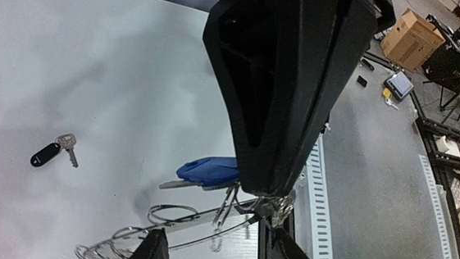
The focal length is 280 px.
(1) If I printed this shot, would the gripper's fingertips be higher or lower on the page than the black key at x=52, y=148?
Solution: Lower
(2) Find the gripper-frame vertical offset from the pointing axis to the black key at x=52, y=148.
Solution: Down by 12.1 cm
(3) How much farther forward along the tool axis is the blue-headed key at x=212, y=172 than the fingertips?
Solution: Approx. 2.9 cm
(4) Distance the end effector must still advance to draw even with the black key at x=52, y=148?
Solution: Approx. 21.4 cm
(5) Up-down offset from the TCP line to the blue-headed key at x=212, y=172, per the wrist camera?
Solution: Up by 0.9 cm
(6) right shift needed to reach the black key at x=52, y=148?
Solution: No
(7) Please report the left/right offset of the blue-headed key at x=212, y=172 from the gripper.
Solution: Left by 0.1 cm
